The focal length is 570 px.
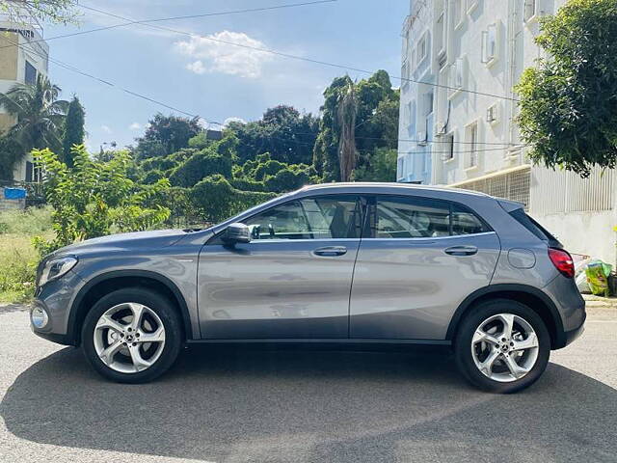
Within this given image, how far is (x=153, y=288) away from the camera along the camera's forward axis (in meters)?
4.76

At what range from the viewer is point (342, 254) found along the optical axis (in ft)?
15.2

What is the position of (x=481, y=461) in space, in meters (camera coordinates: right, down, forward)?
(1.02, 1.36, 3.40)

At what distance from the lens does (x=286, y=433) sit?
3.76 metres

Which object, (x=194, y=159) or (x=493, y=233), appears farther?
(x=194, y=159)

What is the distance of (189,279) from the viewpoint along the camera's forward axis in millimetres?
4605

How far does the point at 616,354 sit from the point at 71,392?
5.38m

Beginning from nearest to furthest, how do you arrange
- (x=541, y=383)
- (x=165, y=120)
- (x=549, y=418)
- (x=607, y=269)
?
(x=549, y=418), (x=541, y=383), (x=607, y=269), (x=165, y=120)

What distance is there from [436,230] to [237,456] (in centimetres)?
243

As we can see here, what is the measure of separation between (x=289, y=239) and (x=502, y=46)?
15.5 m

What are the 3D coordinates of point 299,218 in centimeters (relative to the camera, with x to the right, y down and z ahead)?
(-8, -11, 483)

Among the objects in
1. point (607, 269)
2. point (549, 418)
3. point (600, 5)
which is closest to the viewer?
point (549, 418)

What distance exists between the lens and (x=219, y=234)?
468cm

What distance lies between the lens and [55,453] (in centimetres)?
339

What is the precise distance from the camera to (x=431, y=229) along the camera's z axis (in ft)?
15.7

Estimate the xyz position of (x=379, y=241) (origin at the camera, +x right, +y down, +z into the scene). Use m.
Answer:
(0.58, 0.08, 4.69)

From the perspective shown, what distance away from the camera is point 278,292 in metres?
4.59

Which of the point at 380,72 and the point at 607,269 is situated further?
the point at 380,72

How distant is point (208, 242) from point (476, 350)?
237 cm

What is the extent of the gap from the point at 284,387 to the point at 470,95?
18.3 m

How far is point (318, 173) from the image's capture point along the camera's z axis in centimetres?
5212

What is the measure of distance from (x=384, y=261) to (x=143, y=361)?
2105 mm

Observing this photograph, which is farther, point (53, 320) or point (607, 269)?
point (607, 269)
